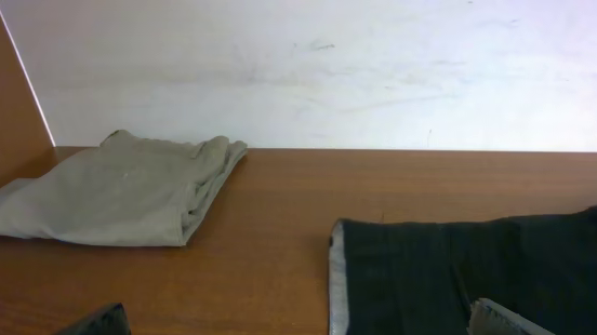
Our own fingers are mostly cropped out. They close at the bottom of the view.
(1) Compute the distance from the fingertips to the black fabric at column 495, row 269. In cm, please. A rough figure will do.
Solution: 32
